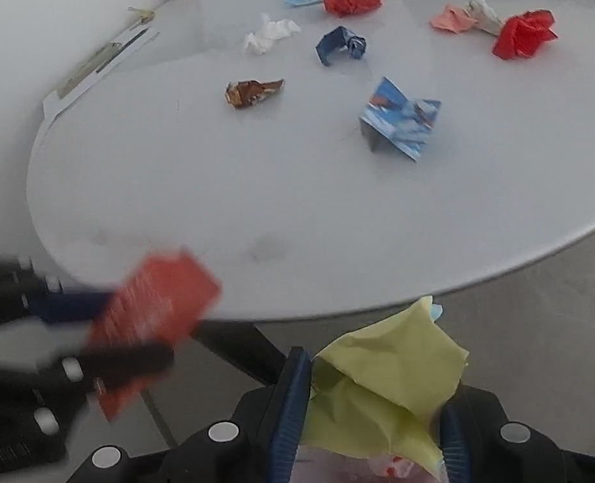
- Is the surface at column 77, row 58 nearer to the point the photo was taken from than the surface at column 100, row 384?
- No
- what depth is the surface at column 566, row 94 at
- Roughly 0.292m
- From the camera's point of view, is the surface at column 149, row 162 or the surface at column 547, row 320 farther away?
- The surface at column 547, row 320
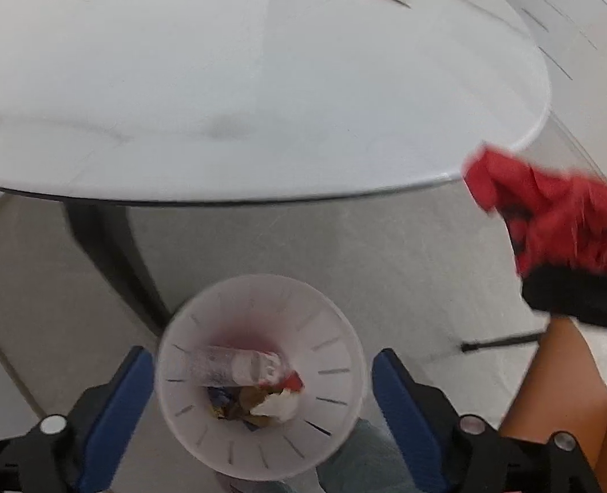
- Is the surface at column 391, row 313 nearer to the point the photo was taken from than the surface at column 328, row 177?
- No
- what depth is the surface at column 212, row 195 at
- Roughly 0.214m
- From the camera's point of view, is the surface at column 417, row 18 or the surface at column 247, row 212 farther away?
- The surface at column 247, row 212
